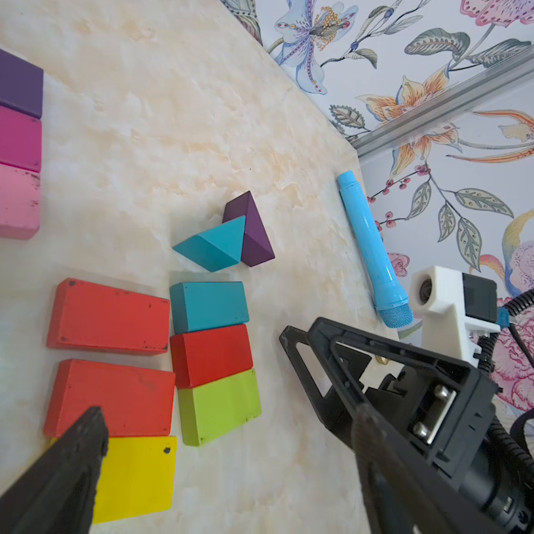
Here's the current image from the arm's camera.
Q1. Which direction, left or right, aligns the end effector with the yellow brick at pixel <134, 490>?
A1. left

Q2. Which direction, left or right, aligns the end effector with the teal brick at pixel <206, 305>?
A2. left

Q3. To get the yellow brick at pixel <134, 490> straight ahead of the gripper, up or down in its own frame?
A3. down

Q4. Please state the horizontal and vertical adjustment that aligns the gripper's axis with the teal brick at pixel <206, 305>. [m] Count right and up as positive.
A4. -0.02, -0.04

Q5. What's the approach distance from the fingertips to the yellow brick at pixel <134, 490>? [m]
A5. 0.02

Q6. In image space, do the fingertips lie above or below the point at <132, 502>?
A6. Above.

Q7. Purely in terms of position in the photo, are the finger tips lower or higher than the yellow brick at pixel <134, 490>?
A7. Higher.

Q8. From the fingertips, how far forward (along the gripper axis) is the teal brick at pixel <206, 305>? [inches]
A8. 4

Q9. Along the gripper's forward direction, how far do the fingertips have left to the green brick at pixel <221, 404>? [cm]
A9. 7

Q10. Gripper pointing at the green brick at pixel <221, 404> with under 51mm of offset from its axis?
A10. No.

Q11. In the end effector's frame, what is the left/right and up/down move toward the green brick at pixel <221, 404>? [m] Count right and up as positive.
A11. -0.01, -0.08

